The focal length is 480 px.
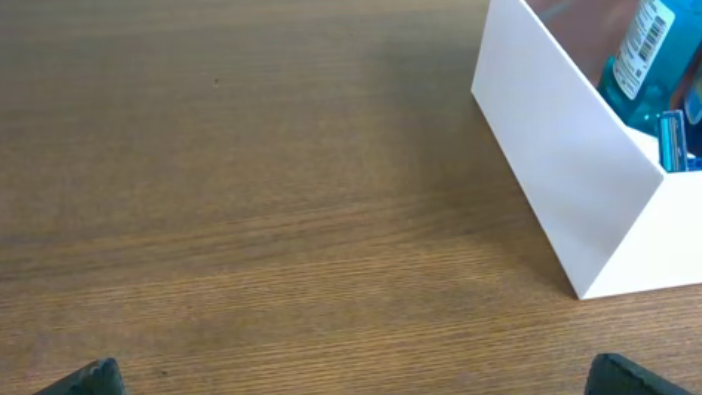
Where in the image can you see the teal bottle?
(671, 18)

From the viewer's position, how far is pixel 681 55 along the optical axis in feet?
0.89

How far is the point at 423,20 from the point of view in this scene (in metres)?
0.46

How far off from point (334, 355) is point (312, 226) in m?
0.08

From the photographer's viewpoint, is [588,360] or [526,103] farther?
[526,103]

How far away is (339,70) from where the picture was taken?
400 mm

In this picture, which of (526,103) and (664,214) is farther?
(526,103)

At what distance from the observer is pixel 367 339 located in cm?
23.7

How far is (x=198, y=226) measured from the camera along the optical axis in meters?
0.29

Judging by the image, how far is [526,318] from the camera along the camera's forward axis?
24.3cm

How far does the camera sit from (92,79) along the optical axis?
39.4cm

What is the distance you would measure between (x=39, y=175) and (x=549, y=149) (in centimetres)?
31.9

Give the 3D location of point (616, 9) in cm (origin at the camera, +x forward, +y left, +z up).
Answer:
(33.8, -18.8, 13.3)

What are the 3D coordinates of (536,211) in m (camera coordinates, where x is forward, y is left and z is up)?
(0.287, -0.112, -0.009)

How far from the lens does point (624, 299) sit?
0.25m

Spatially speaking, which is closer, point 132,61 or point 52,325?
point 52,325

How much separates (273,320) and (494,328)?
11.2 centimetres

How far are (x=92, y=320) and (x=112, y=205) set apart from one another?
80 mm
